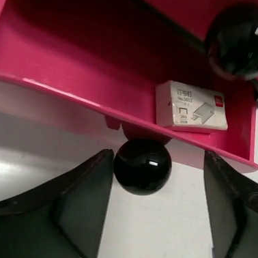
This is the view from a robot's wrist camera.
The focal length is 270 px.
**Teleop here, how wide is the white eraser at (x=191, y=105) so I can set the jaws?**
3.1 cm, roughly.

